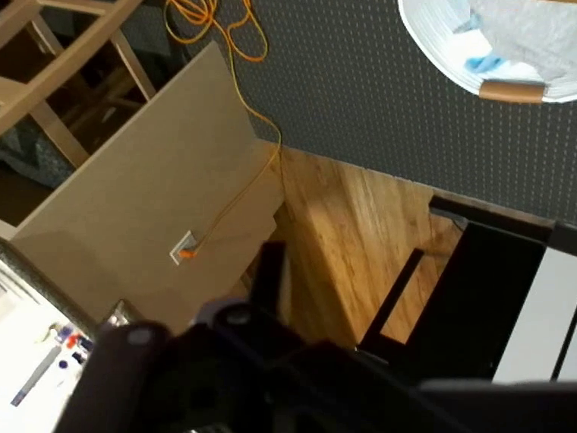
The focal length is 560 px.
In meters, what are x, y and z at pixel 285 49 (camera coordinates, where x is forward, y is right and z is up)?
(1.746, -0.008, 0.522)

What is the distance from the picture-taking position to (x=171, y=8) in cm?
188.9

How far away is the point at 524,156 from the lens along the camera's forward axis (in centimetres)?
148.3

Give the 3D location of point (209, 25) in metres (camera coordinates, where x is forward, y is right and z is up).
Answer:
(1.853, -0.254, 0.627)

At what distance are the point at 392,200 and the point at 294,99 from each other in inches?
20.20

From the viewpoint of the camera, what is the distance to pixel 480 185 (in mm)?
1662

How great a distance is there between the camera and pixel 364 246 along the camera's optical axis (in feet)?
7.924

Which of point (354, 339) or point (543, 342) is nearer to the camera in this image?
point (543, 342)

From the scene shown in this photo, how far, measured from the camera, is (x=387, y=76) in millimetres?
1569

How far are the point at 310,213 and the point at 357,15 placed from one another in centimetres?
111.6

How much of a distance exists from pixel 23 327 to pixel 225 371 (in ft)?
7.638

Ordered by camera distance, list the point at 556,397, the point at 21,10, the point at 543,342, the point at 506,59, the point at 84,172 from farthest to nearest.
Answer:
the point at 21,10, the point at 84,172, the point at 543,342, the point at 506,59, the point at 556,397

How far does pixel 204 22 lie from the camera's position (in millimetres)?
1851

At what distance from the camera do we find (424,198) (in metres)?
1.915

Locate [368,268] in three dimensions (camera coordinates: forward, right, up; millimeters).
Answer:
(2546, 371, -240)

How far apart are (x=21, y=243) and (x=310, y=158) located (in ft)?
3.359

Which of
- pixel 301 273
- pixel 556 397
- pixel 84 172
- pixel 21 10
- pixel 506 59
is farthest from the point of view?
pixel 301 273

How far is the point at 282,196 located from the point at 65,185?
3.370ft

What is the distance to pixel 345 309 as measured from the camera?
3.045m

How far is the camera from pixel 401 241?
2209mm

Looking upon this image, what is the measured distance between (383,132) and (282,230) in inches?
43.53

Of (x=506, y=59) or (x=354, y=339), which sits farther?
(x=354, y=339)

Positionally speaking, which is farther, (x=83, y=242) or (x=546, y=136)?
(x=83, y=242)
